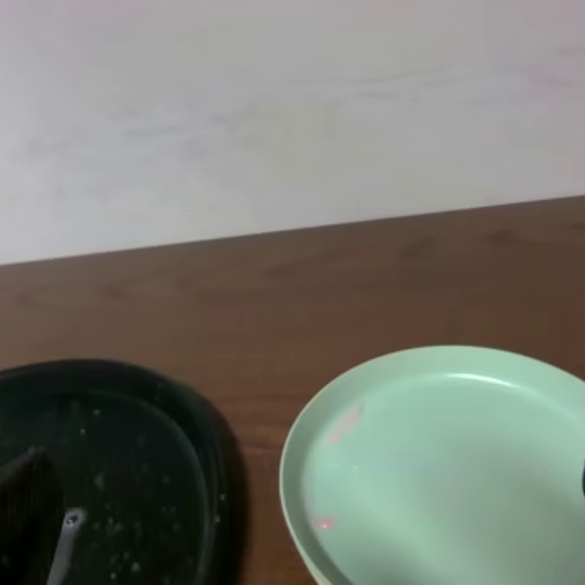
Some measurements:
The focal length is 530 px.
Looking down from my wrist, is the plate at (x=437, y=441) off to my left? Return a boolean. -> False
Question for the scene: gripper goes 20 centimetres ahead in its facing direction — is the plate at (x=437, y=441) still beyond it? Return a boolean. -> False
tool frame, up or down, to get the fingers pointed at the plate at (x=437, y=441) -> Down
